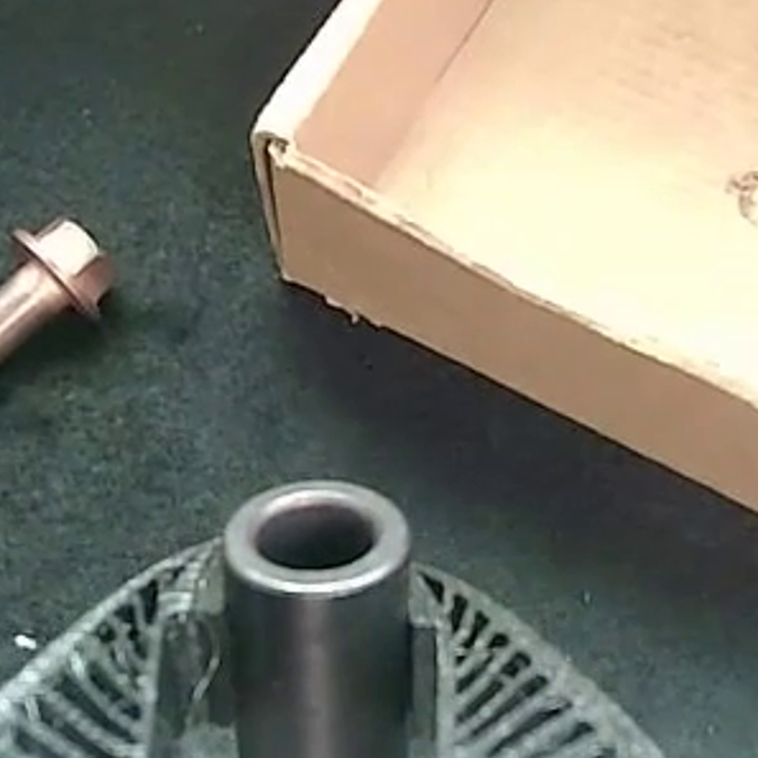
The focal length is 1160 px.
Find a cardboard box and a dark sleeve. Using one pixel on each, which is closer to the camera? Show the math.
Cardboard box: at (634, 379), depth ≈ 17.1 cm
Dark sleeve: at (315, 659), depth ≈ 11.3 cm
Comparison: 11.3 < 17.1
Closer: dark sleeve
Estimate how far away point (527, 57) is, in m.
0.225
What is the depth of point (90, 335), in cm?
20.6
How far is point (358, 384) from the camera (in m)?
0.201
